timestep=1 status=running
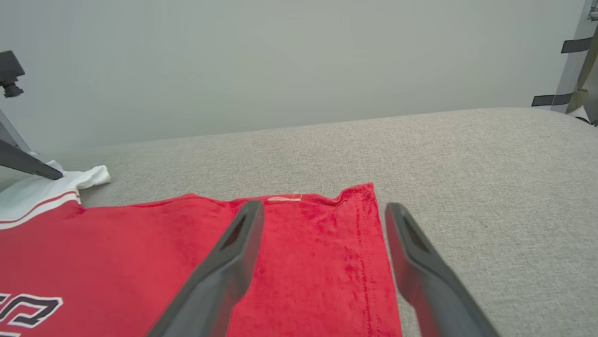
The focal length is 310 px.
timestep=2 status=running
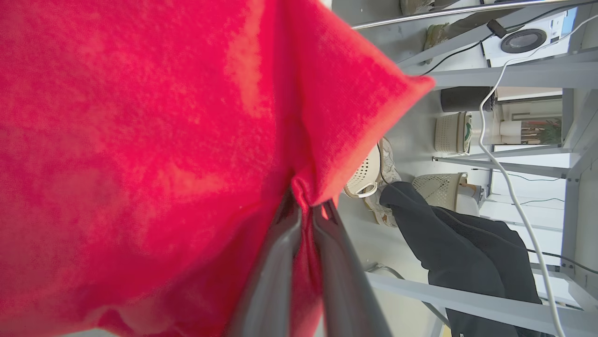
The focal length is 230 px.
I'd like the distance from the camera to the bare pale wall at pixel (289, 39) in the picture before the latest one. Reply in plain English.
The bare pale wall at pixel (289, 39) in the picture before the latest one is at a depth of 53.4 centimetres.
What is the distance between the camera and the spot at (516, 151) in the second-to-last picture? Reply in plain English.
The z-distance from the camera to the spot at (516, 151) in the second-to-last picture is 28.8 centimetres.
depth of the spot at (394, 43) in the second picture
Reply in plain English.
By my estimate, the spot at (394, 43) in the second picture is 114.3 centimetres from the camera.
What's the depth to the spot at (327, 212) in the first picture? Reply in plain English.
The camera is separated from the spot at (327, 212) in the first picture by 24.0 centimetres.
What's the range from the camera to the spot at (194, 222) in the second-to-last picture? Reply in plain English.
By my estimate, the spot at (194, 222) in the second-to-last picture is 24.5 centimetres from the camera.
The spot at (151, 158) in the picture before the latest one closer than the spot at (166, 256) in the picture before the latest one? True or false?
false
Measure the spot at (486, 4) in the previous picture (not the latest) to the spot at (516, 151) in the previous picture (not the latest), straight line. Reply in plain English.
The estimated distance from the spot at (516, 151) in the previous picture (not the latest) to the spot at (486, 4) in the previous picture (not the latest) is 30.2 centimetres.
